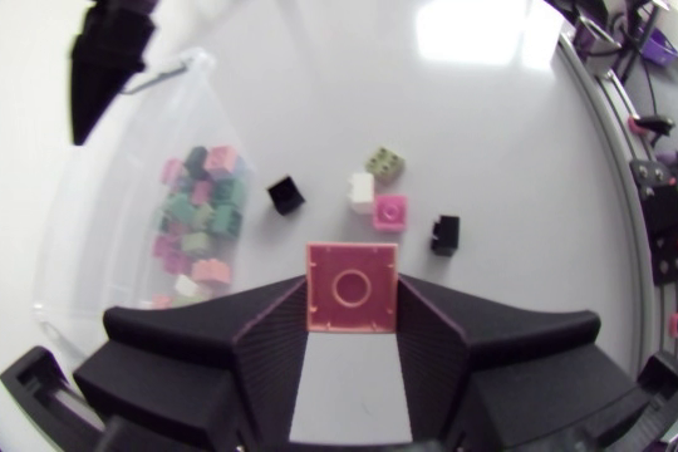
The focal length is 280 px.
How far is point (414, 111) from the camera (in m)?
0.346
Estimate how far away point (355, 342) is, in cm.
24.8
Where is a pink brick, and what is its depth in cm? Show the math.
Location: (389, 202)
Opposite edges: (389, 195), (389, 231)
Span in pixels = 231 − 195 = 36 px
Actual span ≈ 3.6 cm
Distance = focal length × actual span ÷ span in pixels = 280 × 3.6 ÷ 36 = 28.0 cm
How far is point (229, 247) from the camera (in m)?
0.292
